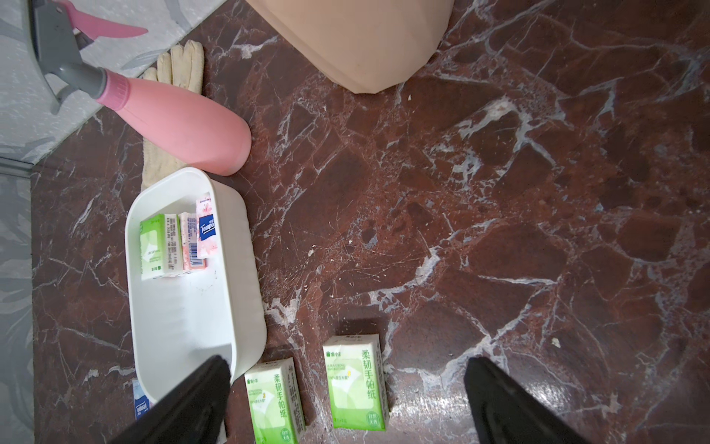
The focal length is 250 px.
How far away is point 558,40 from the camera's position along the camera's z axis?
0.225m

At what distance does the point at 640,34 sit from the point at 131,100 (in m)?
0.450

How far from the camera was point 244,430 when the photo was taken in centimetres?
31.6

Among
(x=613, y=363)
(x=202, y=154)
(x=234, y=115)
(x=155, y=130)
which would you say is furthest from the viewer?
(x=234, y=115)

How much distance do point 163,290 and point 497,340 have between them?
412mm

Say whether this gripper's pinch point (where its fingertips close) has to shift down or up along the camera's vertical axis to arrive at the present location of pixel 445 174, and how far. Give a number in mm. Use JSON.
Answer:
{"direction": "up", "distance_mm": 97}

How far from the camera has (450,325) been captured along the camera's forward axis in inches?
9.41

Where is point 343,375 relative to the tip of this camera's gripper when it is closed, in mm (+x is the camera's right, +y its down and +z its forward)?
(-4, 88, 149)

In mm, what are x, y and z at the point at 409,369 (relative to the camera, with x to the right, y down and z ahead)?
(63, 136, 249)

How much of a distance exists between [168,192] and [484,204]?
0.376m

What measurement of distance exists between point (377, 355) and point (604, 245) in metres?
0.212

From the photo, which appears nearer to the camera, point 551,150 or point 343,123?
point 551,150

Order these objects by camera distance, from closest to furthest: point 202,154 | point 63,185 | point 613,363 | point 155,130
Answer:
point 613,363, point 155,130, point 202,154, point 63,185

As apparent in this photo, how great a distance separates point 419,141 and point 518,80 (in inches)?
3.93

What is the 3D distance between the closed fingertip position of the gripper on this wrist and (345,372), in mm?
171

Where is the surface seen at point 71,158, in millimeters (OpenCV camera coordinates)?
(-591, -131, 534)

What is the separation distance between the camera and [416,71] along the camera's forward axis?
0.268 m

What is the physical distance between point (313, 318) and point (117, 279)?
393 millimetres

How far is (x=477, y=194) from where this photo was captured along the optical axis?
0.785 feet

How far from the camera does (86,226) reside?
490 mm

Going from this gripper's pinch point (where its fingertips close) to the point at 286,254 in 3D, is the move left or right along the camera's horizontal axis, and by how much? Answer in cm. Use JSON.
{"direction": "left", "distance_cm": 7.7}

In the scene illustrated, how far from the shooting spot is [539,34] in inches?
9.07

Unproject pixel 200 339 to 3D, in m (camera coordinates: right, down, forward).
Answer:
(-0.205, 0.151, 0.350)

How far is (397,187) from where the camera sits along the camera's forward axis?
269 mm

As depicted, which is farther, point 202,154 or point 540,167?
point 202,154

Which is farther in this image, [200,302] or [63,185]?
[63,185]

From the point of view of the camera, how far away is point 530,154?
0.741ft
